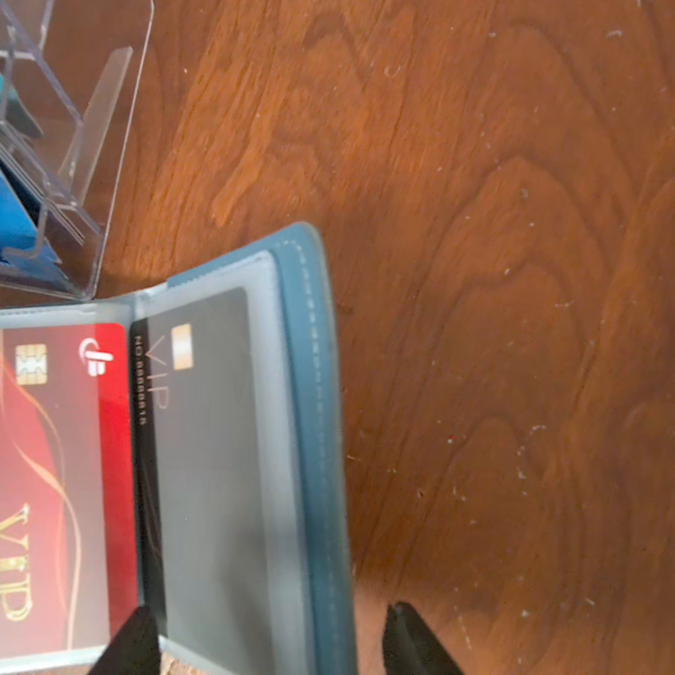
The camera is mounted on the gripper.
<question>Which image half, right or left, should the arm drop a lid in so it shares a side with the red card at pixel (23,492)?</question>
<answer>Left.</answer>
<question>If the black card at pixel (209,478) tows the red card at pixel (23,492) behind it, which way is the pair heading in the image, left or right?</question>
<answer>Right.</answer>
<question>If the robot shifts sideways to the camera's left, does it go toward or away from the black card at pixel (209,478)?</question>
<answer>Toward.</answer>
